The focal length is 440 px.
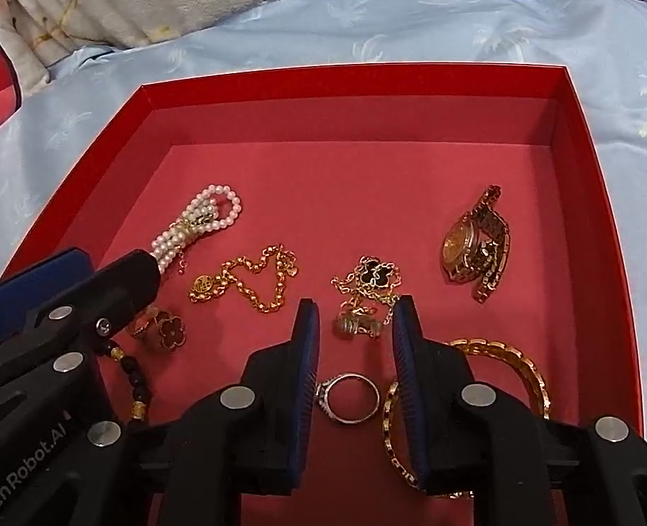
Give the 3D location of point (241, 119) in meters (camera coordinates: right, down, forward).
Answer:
(-0.048, -0.080, 0.239)

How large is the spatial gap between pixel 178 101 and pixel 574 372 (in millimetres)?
245

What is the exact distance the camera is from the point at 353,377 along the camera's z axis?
158 millimetres

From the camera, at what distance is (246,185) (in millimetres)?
232

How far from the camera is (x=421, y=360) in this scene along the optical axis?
9.3 centimetres

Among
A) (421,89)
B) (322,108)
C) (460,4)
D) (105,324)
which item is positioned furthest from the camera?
(460,4)

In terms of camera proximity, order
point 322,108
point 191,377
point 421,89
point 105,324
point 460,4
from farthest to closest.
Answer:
point 460,4 > point 322,108 > point 421,89 > point 191,377 > point 105,324

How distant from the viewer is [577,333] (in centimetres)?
14.3

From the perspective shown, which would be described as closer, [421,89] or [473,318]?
[473,318]

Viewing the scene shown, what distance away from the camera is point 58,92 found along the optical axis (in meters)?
0.357

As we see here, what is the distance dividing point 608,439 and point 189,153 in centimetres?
25.9

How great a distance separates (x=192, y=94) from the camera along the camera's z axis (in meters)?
0.233

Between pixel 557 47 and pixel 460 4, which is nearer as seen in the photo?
pixel 557 47

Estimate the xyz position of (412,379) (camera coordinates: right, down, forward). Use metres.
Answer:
(0.018, 0.025, 0.088)

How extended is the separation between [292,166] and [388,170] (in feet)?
0.173

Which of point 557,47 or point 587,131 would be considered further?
point 557,47

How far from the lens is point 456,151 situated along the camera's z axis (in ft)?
0.696

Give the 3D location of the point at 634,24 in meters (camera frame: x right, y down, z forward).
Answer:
(0.197, -0.145, 0.196)

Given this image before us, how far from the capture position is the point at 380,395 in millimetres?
153

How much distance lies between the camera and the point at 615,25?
0.196m

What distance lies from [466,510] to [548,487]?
0.081 m

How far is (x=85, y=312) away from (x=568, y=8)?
1.003 ft

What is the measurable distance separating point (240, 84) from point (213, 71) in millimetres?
94
